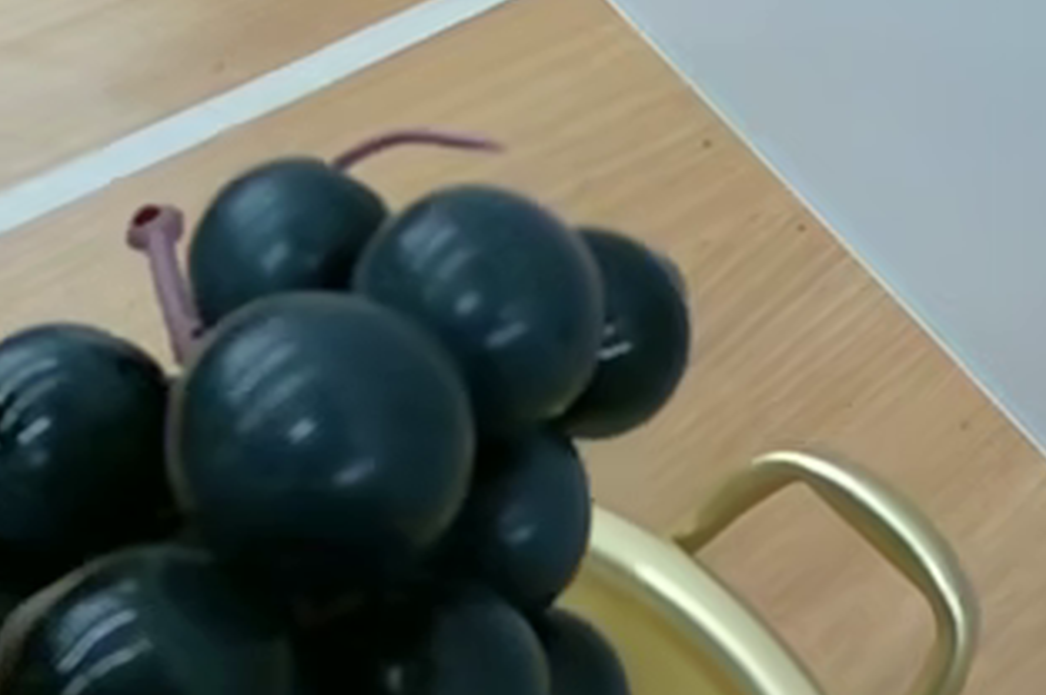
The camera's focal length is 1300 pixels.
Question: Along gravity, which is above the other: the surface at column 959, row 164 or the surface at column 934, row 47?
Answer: The surface at column 934, row 47 is higher.

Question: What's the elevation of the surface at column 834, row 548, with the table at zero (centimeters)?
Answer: Its height is 0.0 cm.

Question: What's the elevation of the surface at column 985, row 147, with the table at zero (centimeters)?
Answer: It's 6.0 cm up.

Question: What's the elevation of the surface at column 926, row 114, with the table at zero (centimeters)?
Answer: Its height is 5.5 cm.

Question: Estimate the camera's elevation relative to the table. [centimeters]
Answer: It's 27.2 cm up.

